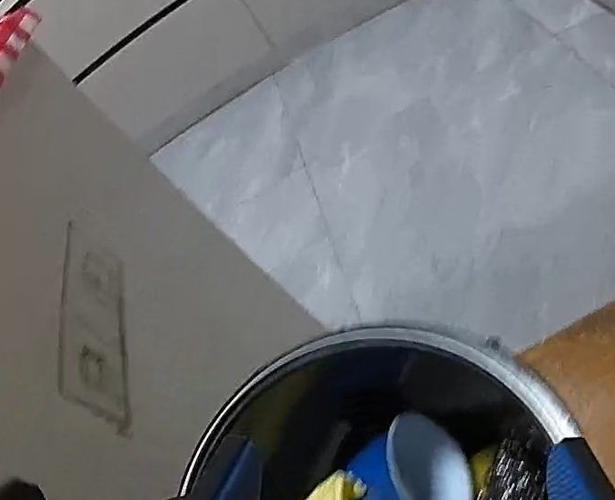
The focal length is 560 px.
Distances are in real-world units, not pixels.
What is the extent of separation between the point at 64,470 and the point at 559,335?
442 mm

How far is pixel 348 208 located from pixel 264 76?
76.6 cm

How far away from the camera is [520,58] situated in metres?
1.354

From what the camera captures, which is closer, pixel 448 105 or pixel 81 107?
pixel 81 107

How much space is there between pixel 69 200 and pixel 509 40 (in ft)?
4.317

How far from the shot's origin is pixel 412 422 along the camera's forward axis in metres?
0.359

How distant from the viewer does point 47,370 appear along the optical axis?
1.225ft

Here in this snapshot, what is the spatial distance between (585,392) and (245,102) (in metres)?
1.619

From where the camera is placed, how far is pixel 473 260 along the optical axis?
1096 mm

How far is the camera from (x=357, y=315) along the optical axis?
1.165 metres

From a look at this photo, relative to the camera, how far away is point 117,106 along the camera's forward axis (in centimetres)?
180.3

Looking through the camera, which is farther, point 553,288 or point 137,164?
point 553,288

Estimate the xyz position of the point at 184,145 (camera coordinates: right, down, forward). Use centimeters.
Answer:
(-43.6, -36.9, 190.6)

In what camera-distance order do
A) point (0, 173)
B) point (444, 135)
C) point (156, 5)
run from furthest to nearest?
point (156, 5) → point (444, 135) → point (0, 173)

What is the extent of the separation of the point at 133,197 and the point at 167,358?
0.213 metres

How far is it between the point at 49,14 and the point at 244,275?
1238mm

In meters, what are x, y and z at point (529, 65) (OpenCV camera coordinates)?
(0.563, -0.499, 1.326)

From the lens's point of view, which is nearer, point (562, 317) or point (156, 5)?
point (562, 317)

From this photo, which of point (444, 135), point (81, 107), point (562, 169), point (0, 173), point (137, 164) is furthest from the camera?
point (444, 135)

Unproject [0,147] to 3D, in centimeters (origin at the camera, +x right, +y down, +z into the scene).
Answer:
(-27.9, -9.5, 44.1)

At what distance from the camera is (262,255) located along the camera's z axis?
4.629ft

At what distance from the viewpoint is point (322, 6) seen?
1725mm

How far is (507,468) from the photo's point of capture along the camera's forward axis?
342 millimetres
